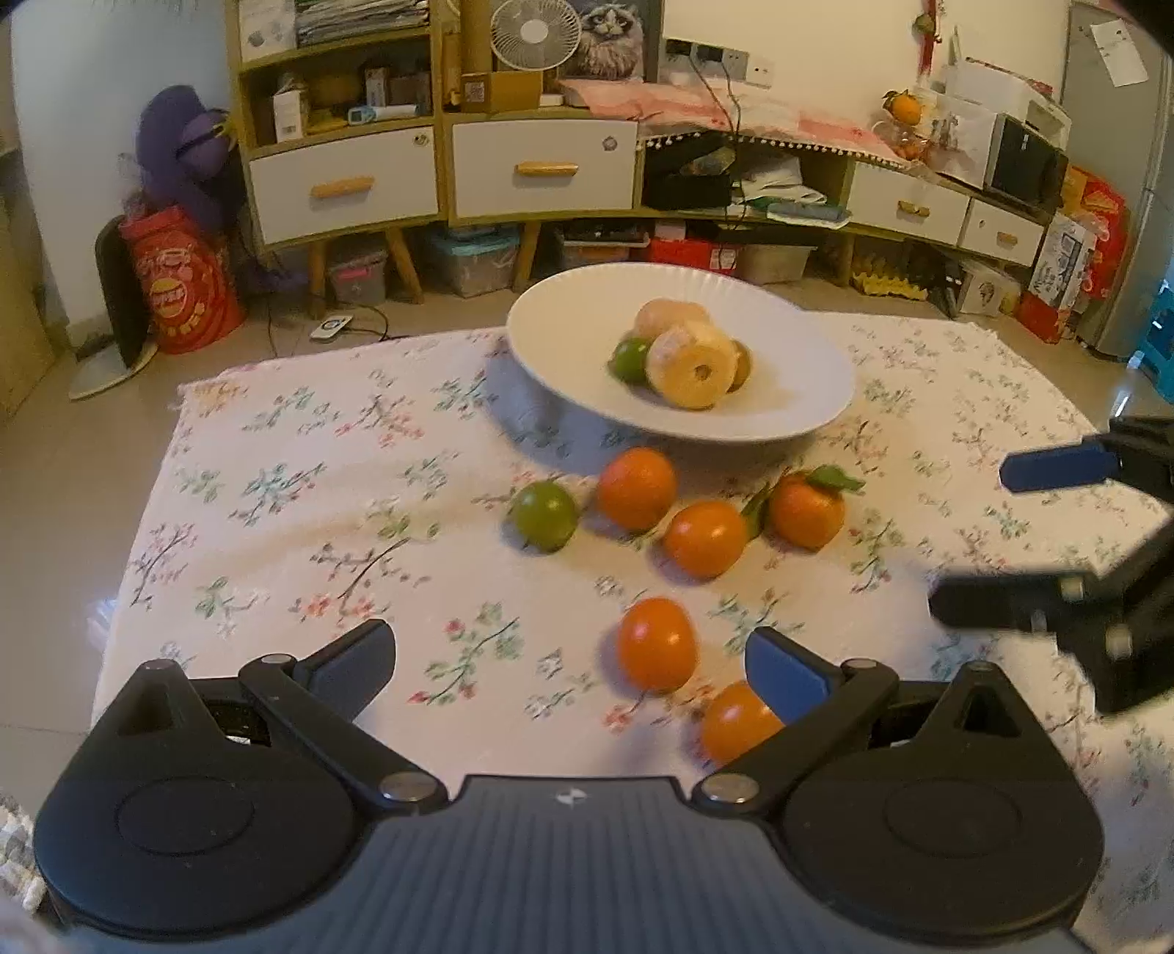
> open gripper how much for the green fruit at [544, 511]?
3.0 cm
> 5.1 cm: is the orange tomato at [654, 643] wider than that? Return a boolean.
false
> Measure how far the green fruit at [544, 511] and the orange tomato at [654, 643] are from each other.
7.8 cm
> Quick one: depth of the orange tomato at [654, 643]?
18.8 cm
